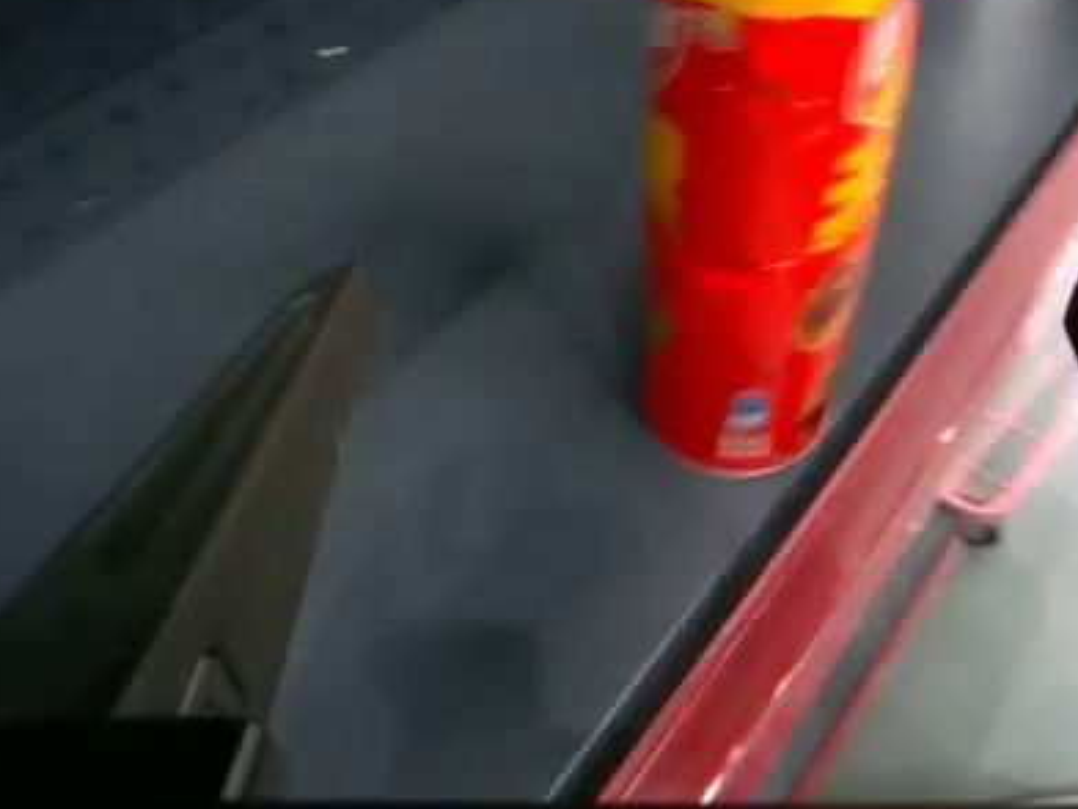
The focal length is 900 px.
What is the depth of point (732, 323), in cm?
24.4
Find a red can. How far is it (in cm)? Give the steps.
Position in the image: (749, 326)
Opposite edges: (649, 343), (839, 354)
Size in the image = sqrt((839 - 649)^2 + (354 - 343)^2) = 190 px
True size ≈ 5.6 cm
Distance from the camera = focal length * true size / size in the image = 900 * 5.6 / 190 = 26.5 cm
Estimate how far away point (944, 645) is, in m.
1.235
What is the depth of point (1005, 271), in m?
0.367
